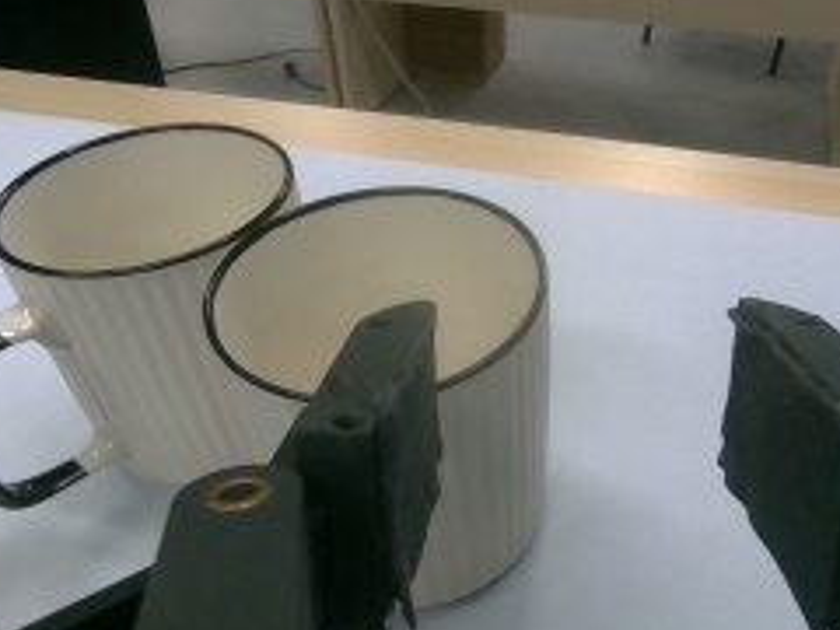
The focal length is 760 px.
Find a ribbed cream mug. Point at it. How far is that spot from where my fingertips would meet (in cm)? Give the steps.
Where the fingertips would meet: pixel (578, 353), depth ≈ 11.2 cm
Ribbed cream mug: pixel (117, 222), depth ≈ 26.0 cm
Forward = object depth - fingertip depth = 26.0 - 11.2 = 14.8 cm
Right of the fingertips ≈ -14.6 cm
Down from the fingertips ≈ -3.6 cm
Total distance = sqrt(forward^2 + right^2 + down^2) = sqrt(14.8^2 + (-14.6)^2 + (-3.6)^2) = 21.1 cm
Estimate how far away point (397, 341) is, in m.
0.093
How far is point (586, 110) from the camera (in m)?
2.021
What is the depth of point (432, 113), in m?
2.007
